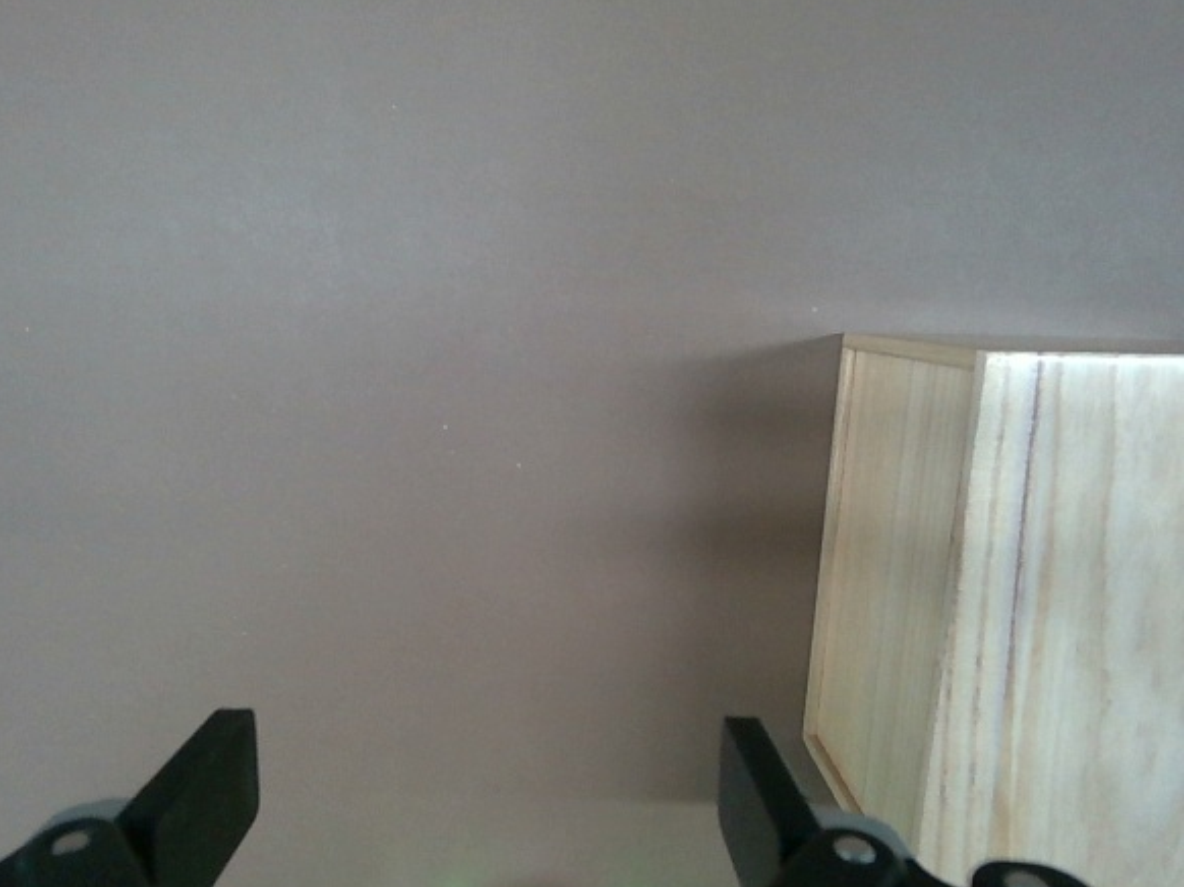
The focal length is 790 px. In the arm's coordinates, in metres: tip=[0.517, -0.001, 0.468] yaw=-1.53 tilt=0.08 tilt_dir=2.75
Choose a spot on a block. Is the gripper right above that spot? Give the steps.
Block: pixel (995, 704)
Spot straight below the gripper: (546, 447)
Gap right in the picture: about 0.254 m
Gap up in the picture: about -0.121 m
Picture right, in the arm's axes = (cos(yaw), sin(yaw)) = (cos(-1.53), sin(-1.53)) = (0.041, -0.999)
Picture up, in the arm's axes = (-sin(yaw), cos(yaw)) = (0.999, 0.041)
Move = gap right * picture right + gap up * picture up = 0.254 * (0.041, -0.999) + (-0.121) * (0.999, 0.041) = (-0.110, -0.259) m
Target = tip + move = (0.517, -0.001) + (-0.110, -0.259) = (0.407, -0.260) m
Distance to move = sqrt((-0.110)^2 + (-0.259)^2) = 0.281 m
Lined up (within 0.02 m)? 0.281 >= 0.02, so no
